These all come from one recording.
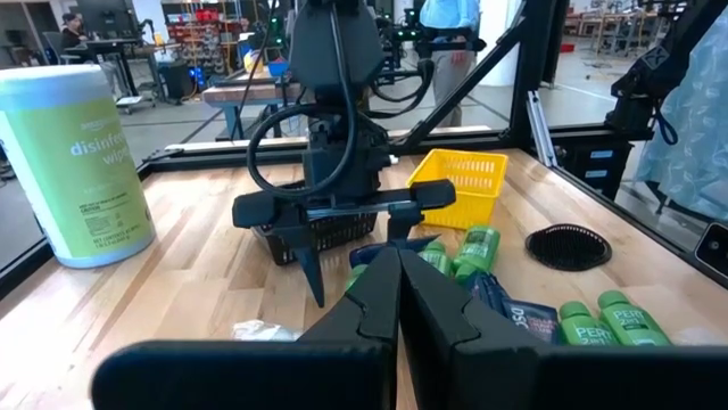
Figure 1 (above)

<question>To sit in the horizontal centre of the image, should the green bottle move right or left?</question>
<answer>left</answer>
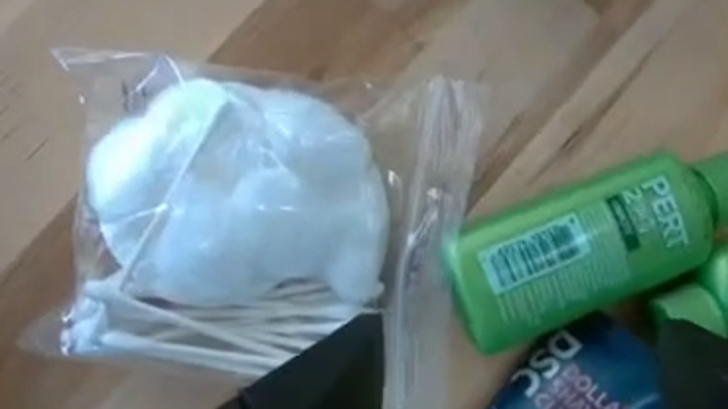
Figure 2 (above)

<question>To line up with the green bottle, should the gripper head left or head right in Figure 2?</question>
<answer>right</answer>
